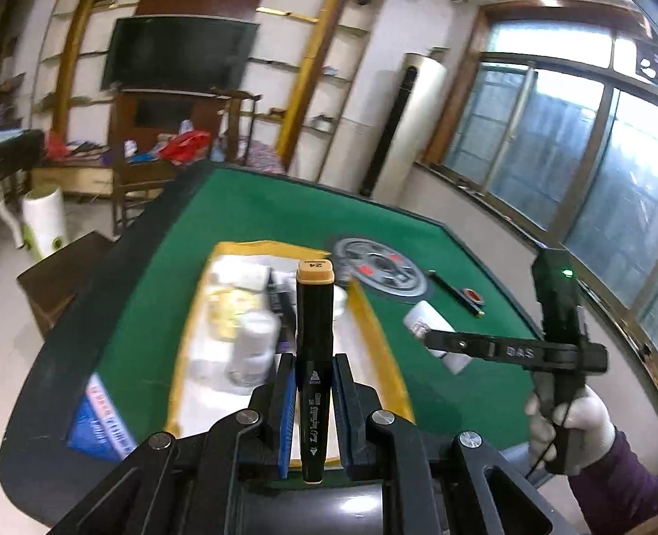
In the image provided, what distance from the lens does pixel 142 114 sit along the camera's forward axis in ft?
5.85

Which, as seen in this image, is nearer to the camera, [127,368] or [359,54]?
[127,368]

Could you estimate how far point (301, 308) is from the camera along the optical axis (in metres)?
0.10

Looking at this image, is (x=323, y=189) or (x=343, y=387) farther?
(x=323, y=189)

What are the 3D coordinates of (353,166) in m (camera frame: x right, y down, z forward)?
(0.237, -0.933, 2.527)

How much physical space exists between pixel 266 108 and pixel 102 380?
2411mm

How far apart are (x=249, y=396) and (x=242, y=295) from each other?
4.89 inches

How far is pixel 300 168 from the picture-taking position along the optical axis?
243.3 cm

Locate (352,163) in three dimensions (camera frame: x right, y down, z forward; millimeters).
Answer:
(224, -959, 2509)

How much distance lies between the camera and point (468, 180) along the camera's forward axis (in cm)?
185.6

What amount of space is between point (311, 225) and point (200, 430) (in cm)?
48.7

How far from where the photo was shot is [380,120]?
7.701 feet

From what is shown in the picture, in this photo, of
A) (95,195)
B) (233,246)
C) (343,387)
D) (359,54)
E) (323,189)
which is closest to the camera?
(343,387)

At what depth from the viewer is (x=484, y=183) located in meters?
1.71

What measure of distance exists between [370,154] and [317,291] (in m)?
2.40

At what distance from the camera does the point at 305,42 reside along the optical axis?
1813 millimetres

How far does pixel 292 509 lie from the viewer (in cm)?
15.9

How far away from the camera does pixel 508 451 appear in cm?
25.9

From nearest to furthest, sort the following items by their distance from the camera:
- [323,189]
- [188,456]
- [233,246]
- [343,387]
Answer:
1. [188,456]
2. [343,387]
3. [233,246]
4. [323,189]

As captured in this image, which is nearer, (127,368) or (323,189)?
(127,368)

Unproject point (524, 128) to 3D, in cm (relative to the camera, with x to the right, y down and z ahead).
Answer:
(134.3, -96.5, 144.5)

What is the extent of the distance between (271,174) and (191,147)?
4.512ft

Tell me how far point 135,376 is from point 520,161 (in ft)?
6.92
